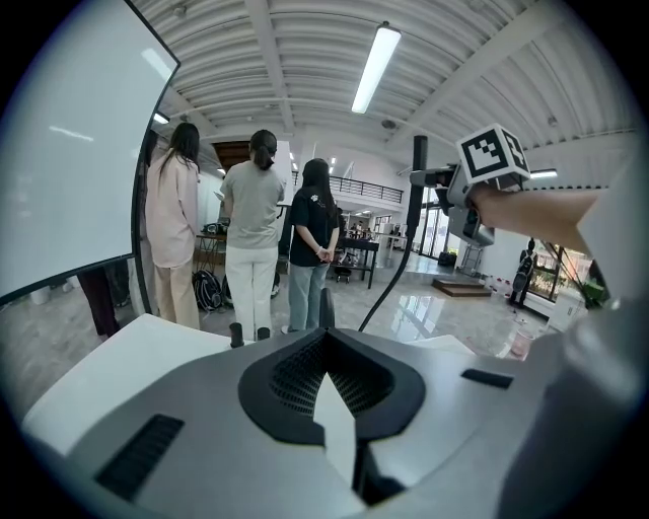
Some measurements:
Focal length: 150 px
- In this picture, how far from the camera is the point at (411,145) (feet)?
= 7.8
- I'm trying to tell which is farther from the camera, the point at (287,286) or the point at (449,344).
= point at (287,286)
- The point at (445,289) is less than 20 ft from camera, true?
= yes
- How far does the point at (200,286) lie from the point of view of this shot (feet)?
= 4.1
